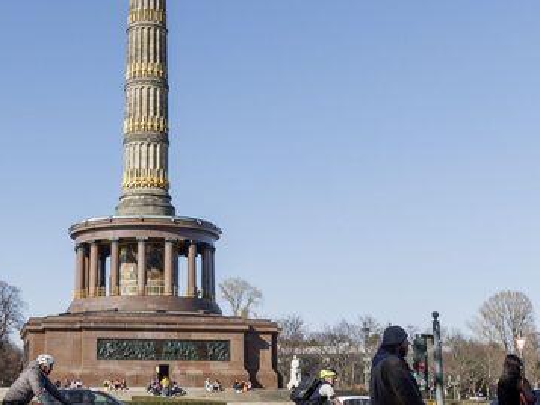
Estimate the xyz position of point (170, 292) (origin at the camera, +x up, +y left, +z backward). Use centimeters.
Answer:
(-506, 562, -5445)

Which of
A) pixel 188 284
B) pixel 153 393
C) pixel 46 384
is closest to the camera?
pixel 46 384

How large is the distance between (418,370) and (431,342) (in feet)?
2.60

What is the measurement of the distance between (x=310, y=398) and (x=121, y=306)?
41.4 meters

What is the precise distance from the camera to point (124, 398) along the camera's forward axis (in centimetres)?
4455

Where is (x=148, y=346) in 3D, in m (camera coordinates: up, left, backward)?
(-7.68, 6.45, -51.50)

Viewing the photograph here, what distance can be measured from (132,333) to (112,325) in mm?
1117

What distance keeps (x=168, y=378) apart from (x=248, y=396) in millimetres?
4537

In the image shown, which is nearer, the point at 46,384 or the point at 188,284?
the point at 46,384

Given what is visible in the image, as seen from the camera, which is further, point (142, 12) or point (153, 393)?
point (142, 12)

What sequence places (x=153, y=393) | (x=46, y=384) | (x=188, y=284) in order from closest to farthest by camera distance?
1. (x=46, y=384)
2. (x=153, y=393)
3. (x=188, y=284)

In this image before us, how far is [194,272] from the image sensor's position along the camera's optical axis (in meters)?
56.5

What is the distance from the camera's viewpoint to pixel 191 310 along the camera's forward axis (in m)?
54.0

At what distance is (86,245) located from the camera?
56.6 metres

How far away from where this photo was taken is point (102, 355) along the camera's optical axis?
50.8m

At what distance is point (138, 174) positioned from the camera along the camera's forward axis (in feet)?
188

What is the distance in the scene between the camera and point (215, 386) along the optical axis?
168 ft

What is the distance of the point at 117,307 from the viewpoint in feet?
175

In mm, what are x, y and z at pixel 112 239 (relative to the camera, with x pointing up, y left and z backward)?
(-2141, 9003, -55097)

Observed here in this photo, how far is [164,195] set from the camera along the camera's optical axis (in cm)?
5718

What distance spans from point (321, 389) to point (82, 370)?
3936 cm

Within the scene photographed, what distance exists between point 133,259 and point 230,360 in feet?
28.9

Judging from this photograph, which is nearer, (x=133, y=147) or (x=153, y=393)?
(x=153, y=393)
